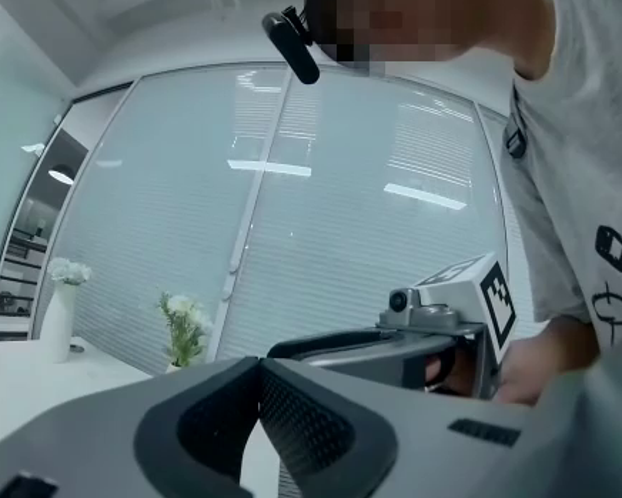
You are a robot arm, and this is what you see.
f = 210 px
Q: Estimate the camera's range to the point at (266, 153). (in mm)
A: 774 millimetres
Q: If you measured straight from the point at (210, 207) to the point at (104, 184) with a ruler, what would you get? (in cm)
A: 65.2 centimetres
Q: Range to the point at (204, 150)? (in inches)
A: 30.5 inches
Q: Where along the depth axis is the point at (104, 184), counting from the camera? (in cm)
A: 73.5 centimetres
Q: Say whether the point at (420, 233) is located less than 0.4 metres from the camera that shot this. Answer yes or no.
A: no
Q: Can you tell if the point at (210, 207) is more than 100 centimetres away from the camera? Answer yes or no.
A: no
